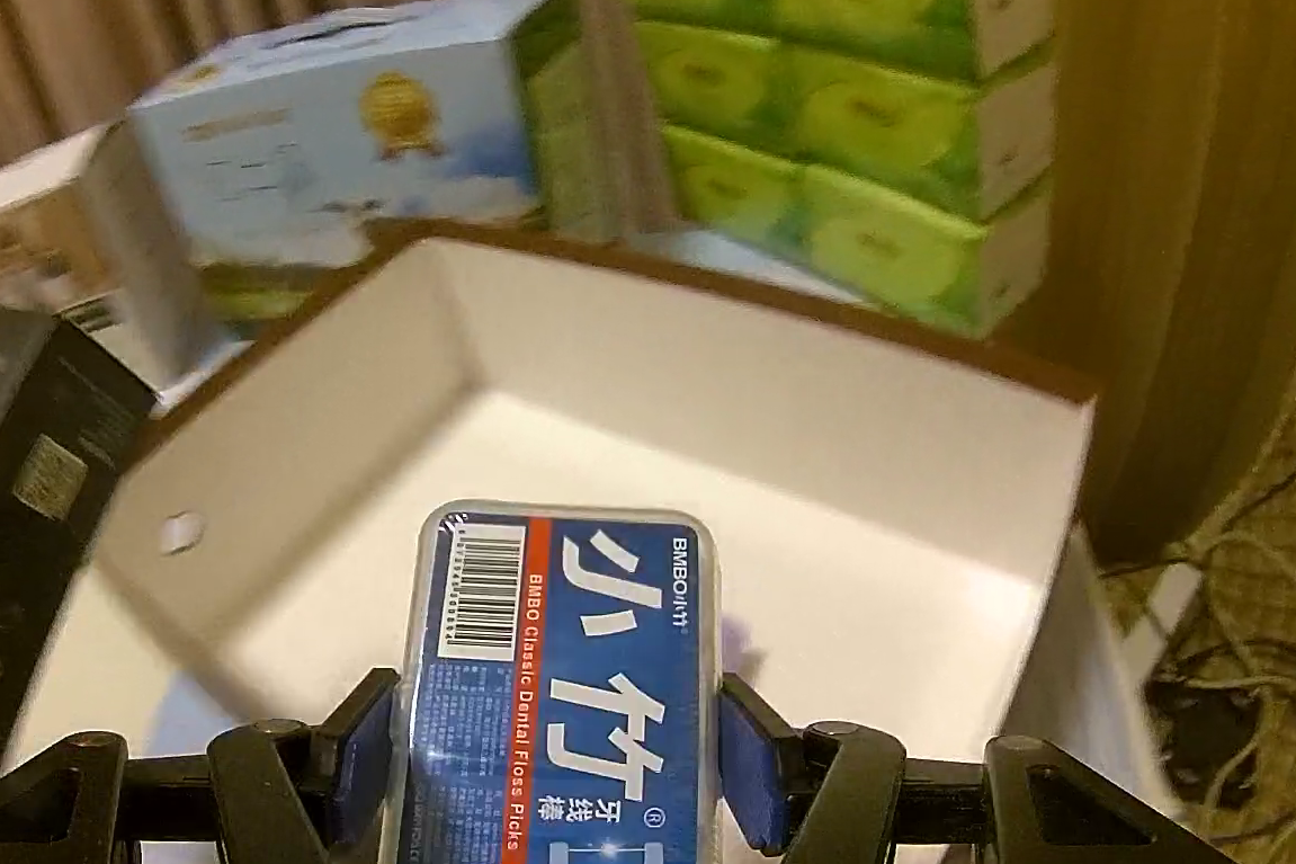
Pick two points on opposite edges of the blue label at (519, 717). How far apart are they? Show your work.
Actual size ≈ 4.3 cm
Edge pixels: (414, 710), (699, 731)
Size in pixels = √((699 − 414)² + (731 − 710)²) = 286 px
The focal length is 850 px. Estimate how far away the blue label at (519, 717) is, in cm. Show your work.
Distance from the camera = focal length × actual size / size in pixels = 850 × 4.3 / 286 = 12.8 cm
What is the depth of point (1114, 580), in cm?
61.1
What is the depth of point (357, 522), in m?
0.442
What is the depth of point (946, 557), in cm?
35.2
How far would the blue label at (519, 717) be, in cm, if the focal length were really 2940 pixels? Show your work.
Distance from the camera = focal length × actual size / size in pixels = 2940 × 4.3 / 286 = 44.2 cm
